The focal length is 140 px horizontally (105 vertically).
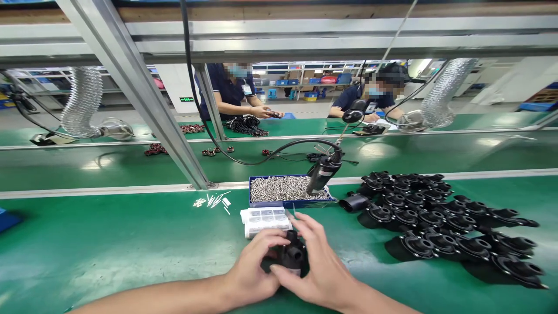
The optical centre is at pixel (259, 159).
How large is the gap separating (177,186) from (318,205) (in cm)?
48.2

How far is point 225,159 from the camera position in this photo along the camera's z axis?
69.8 centimetres

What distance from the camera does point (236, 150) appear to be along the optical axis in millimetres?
738

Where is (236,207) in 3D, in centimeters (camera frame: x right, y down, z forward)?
(-6.9, 19.6, 41.6)

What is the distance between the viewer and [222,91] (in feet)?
2.751

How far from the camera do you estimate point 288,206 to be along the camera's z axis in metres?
0.381

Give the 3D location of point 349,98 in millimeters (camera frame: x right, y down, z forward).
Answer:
(789, -700, 1195)

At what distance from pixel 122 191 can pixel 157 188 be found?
0.114 m

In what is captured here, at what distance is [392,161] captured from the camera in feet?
2.464

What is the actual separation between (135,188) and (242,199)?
41.3 cm

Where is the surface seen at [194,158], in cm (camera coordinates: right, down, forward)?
(-18.7, 0.1, 39.8)

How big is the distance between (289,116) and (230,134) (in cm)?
103.6

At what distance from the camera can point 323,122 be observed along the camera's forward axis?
1.183 m

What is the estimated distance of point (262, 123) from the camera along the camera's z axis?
122.3 centimetres

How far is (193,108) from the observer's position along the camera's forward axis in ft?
11.164

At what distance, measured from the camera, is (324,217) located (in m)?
0.388
